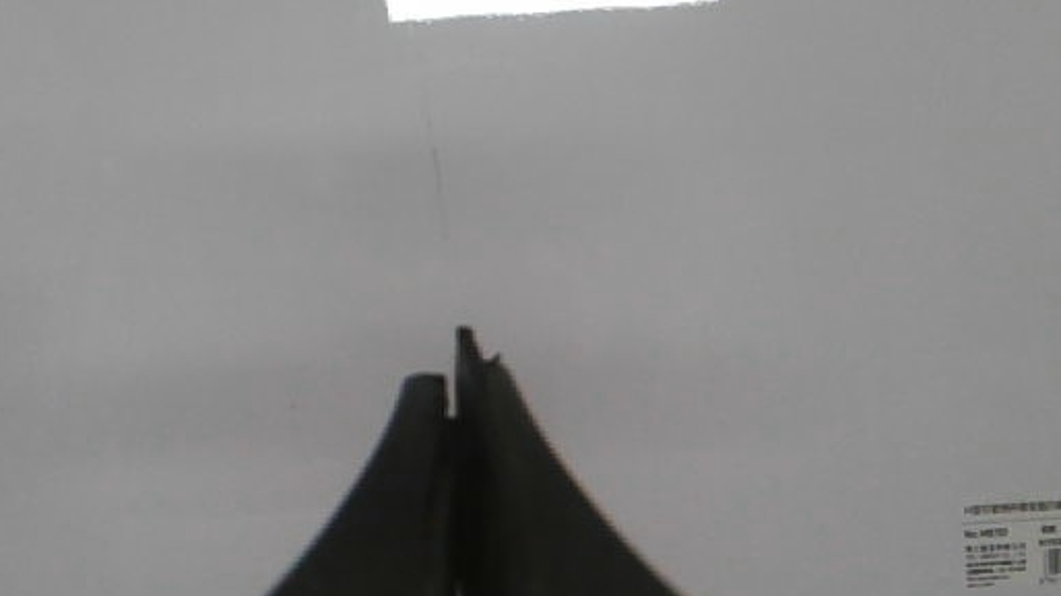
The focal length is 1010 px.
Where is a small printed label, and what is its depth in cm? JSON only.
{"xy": [1033, 541], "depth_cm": 31.6}
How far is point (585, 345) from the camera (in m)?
0.313
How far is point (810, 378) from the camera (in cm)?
31.1
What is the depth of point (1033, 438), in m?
0.311
